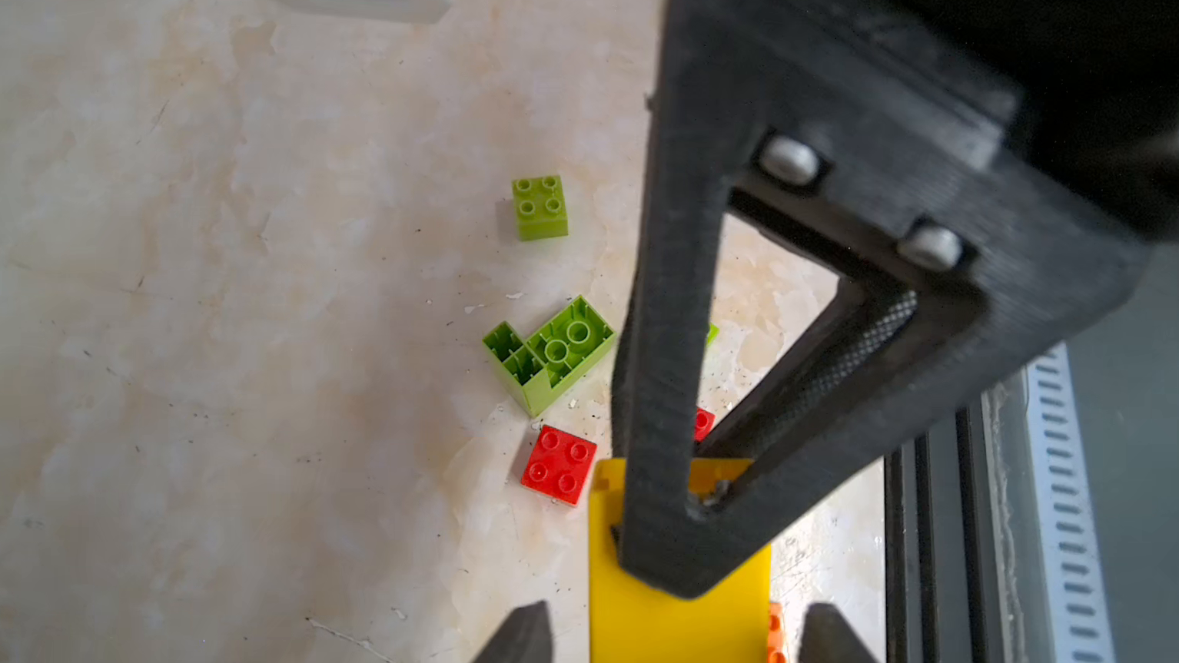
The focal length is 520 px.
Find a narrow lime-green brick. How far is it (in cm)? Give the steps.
Location: (539, 201)
Endpoints: (536, 178), (544, 237)
Size in the image = √((544 - 536)² + (237 - 178)²) = 60 px
True size ≈ 3.6 cm
Distance = focal length × true size / size in the image = 520 × 3.6 / 60 = 31.2 cm
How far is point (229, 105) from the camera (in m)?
0.34
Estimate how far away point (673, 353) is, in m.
0.08
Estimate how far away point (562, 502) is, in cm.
27.1
